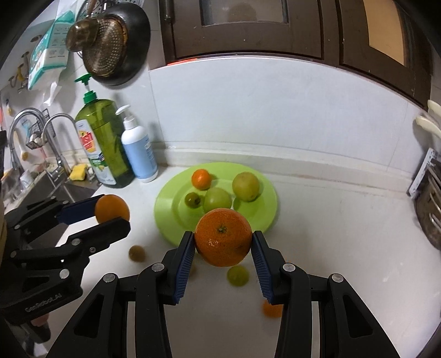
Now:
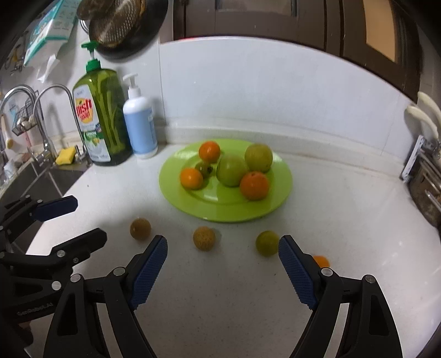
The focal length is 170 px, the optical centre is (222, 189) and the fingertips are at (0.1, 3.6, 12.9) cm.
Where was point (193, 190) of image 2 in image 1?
[184, 219]
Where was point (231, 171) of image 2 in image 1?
[214, 205]
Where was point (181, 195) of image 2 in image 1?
[173, 223]
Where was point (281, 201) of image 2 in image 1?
[265, 229]
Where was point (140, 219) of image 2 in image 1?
[136, 246]
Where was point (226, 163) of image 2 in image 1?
[210, 196]
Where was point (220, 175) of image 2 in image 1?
[205, 207]
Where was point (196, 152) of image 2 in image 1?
[189, 179]
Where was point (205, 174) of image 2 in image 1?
[192, 205]
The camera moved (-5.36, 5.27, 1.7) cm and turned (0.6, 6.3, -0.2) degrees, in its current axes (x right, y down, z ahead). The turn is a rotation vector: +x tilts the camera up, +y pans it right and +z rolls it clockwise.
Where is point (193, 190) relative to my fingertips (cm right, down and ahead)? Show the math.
In image 1: (184, 219)
Lens distortion: small
Corrected for the turn = (184, 219) rotated by (-0.6, -6.3, 0.2) degrees = (164, 222)
Parallax in y = 222 − 190 = 32 px
Pixels from centre = 222 − 189 = 33 px
Depth = (focal length × move down − pixels from centre × move ahead) ÷ parallax = (170 × 5.27 − 33 × 1.7) ÷ 32 = (895.9 − 56.1) ÷ 32 = 839.8 ÷ 32 = 26.2 cm
Right of the camera = (x − centre x) × depth ÷ focal length = (193 − 222) × 26.2 ÷ 170 = -4.5 cm
Down from the camera = (y − centre y) × depth ÷ focal length = (190 − 189) × 26.2 ÷ 170 = 0.2 cm
From the fingertips = (right, down, depth) − fingertips = (-4.5, 0.2, 26.2) − (0.1, 3.6, 12.9) = (-4.6, -3.4, 13.3) cm
Would closing now pinch that exact spot? no
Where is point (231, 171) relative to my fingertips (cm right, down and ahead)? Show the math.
In image 1: (214, 205)
Lens distortion: small
Corrected for the turn = (214, 205) rotated by (-0.6, -6.3, 0.2) degrees = (195, 207)
Parallax in x = 195 − 231 = -36 px
Pixels from centre = 195 − 222 = -27 px
Depth = (focal length × move right − pixels from centre × move ahead) ÷ parallax = (170 × (-5.36) − (-27) × 1.7) ÷ (-36) = (-911.2 − (-45.9)) ÷ (-36) = -865.3 ÷ (-36) = 24.0 cm
Right of the camera = (x − centre x) × depth ÷ focal length = (231 − 222) × 24.0 ÷ 170 = 1.3 cm
Down from the camera = (y − centre y) × depth ÷ focal length = (171 − 189) × 24.0 ÷ 170 = -2.5 cm
From the fingertips = (right, down, depth) − fingertips = (1.3, -2.5, 24.0) − (0.1, 3.6, 12.9) = (1.2, -6.1, 11.1) cm
Would closing now pinch that exact spot? no
